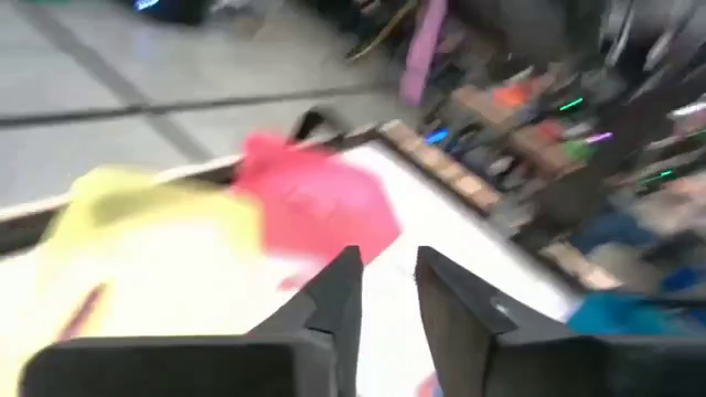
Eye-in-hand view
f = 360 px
Q1. Relative to my gripper, is the yellow tray at (166,215) on the left or the right? Answer in JSON.
A1. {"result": "left"}

Q2. Project the fingertip-to-yellow tray at (166,215) vector onto the approach axis: how long is it, in millimeters? Answer in JSON.
A2. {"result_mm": 198}

